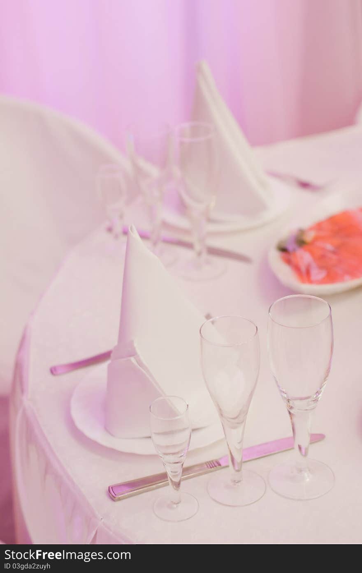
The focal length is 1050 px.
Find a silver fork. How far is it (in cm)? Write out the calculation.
Location: (298, 181)
Edges: (267, 172), (325, 188)
Size in the image = √((325 - 267)² + (188 - 172)²) = 60 px
True size ≈ 9.0 cm
Depth = focal length × true size / size in the image = 1050 × 9.0 / 60 = 157.5 cm
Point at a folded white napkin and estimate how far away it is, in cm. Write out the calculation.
Location: (154, 347)
Edges: (131, 225), (148, 435)
Size in the image = √((148 - 131)² + (435 - 225)²) = 211 px
True size ≈ 20.3 cm
Depth = focal length × true size / size in the image = 1050 × 20.3 / 211 = 101.0 cm
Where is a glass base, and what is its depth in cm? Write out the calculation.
Location: (302, 480)
Edges: (269, 481), (334, 479)
Size in the image = √((334 - 269)² + (481 - 479)²) = 65 px
True size ≈ 5.9 cm
Depth = focal length × true size / size in the image = 1050 × 5.9 / 65 = 95.3 cm
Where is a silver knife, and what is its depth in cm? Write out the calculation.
Location: (202, 468)
Edges: (110, 494), (323, 433)
Size in the image = √((323 - 110)² + (494 - 433)²) = 222 px
True size ≈ 20.5 cm
Depth = focal length × true size / size in the image = 1050 × 20.5 / 222 = 97.0 cm
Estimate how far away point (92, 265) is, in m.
1.394
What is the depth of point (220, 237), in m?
1.447
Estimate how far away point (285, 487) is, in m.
0.942
